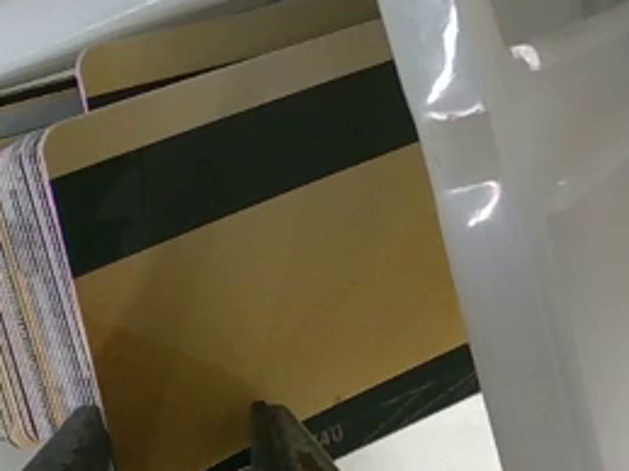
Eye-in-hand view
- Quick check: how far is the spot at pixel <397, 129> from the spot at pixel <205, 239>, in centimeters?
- 3.1 cm
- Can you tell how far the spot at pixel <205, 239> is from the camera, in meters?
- 0.141 m
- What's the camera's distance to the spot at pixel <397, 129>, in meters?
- 0.149 m
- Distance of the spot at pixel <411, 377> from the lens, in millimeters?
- 156 mm
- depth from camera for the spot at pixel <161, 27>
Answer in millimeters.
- 142 mm
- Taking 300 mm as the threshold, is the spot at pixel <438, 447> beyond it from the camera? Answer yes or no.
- no
